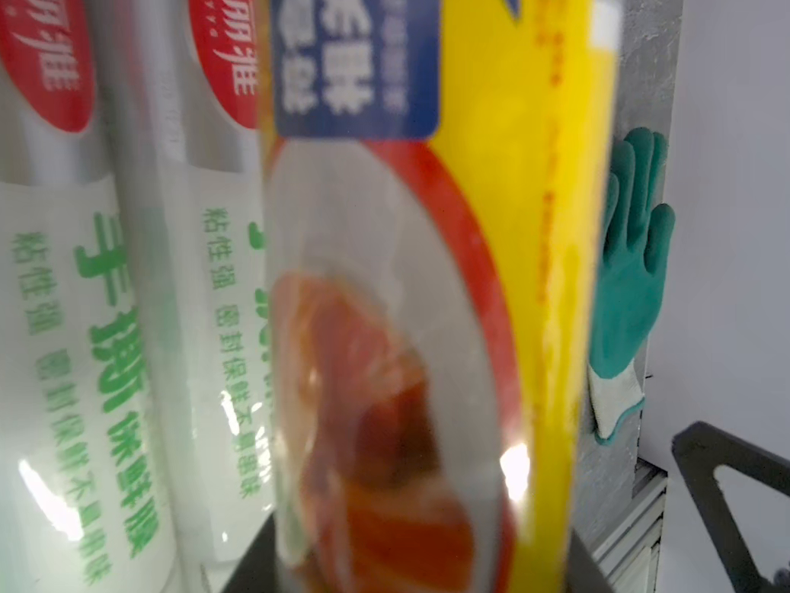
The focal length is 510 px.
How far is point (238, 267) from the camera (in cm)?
14.3
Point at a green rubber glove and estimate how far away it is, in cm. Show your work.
Pixel: (636, 225)
Opposite edges: (621, 371), (649, 130)
Size in the image = sqrt((649 - 621)^2 + (371 - 130)^2) = 243 px
Actual size ≈ 17.6 cm
Distance from the camera = focal length * actual size / size in the image = 510 * 17.6 / 243 = 36.9 cm
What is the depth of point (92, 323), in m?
0.120
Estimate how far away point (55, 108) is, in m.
0.109
